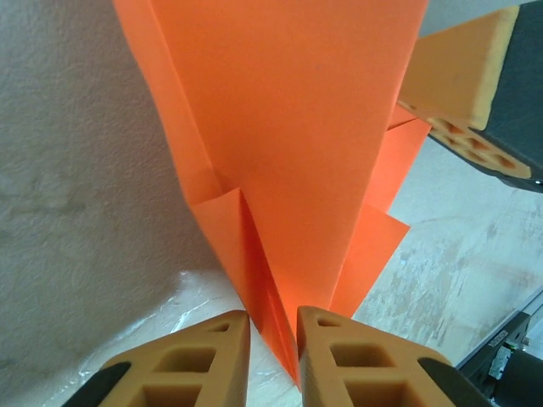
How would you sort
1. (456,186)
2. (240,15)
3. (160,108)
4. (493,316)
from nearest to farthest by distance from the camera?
(240,15)
(160,108)
(456,186)
(493,316)

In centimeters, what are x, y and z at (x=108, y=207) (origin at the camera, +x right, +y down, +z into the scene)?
(-4.2, 0.2, 8.6)

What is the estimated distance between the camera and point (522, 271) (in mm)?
377

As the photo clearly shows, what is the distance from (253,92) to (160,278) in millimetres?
62

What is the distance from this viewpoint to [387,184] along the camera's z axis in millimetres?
136

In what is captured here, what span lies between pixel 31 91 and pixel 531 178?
151 millimetres

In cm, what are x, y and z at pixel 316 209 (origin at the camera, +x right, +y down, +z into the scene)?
(1.1, 0.2, 7.9)

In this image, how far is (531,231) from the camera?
0.362m

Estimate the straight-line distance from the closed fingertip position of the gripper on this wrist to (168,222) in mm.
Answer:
41

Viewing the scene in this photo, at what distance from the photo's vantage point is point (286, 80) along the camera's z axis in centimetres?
6.8

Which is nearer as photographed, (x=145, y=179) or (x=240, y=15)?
(x=240, y=15)

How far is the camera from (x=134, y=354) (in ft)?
0.221

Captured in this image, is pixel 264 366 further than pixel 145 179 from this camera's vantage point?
Yes

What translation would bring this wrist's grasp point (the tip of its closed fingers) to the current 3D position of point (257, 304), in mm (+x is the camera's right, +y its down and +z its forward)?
(-4, -4, 2)

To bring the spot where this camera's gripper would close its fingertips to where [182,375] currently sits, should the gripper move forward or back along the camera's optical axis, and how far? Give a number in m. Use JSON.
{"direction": "back", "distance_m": 0.034}

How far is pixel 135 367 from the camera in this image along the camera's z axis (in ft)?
0.205

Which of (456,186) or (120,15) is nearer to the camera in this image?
(120,15)

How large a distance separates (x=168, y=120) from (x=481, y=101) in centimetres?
9.2

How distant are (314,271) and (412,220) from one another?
12.3 cm

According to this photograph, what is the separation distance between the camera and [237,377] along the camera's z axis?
70 millimetres

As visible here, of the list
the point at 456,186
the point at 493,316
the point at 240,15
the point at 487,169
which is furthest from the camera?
the point at 493,316

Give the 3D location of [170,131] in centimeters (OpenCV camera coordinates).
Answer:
(-2.7, -1.9, 9.0)

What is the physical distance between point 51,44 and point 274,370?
0.452 feet

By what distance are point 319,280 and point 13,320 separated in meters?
0.076

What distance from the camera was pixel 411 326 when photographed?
0.221 meters

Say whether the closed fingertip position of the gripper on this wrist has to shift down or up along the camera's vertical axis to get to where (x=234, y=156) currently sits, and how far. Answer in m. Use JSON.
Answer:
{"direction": "up", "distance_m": 0.045}

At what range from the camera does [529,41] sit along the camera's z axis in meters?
0.095
